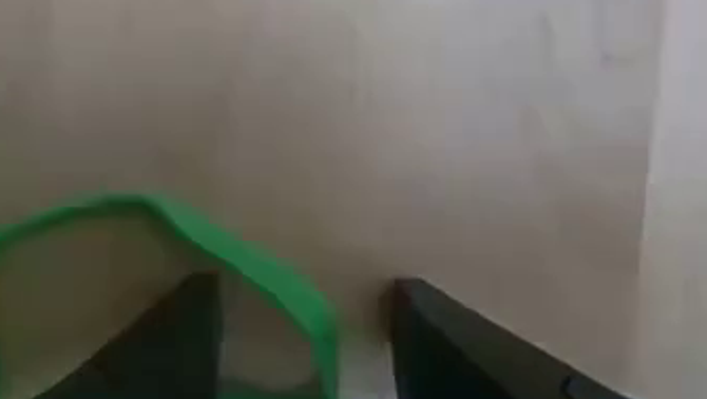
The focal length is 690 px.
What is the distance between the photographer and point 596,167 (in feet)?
0.361

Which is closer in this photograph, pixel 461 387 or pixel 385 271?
pixel 461 387

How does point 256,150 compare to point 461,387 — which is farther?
point 256,150

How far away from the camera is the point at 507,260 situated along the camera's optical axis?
0.110m

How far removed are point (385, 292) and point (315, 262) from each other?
1.2cm

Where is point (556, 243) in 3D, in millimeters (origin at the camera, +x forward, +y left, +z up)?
(111, -30, -7)

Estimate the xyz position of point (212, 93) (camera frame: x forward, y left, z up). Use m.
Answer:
(0.101, 0.021, 0.016)

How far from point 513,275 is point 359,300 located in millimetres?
24

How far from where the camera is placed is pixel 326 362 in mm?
107

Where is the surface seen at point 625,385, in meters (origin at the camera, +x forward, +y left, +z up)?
(0.115, -0.042, -0.029)

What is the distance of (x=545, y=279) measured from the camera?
11.1 centimetres

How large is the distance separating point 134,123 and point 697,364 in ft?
0.311

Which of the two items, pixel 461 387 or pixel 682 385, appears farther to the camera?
pixel 682 385

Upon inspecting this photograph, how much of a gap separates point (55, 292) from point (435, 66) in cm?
6.7

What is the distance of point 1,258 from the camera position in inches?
3.88

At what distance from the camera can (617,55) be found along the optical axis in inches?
4.27

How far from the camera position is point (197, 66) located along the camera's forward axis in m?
0.100

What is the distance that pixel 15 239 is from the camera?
0.098 metres

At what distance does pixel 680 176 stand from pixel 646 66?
0.017m

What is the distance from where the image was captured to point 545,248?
0.363 ft
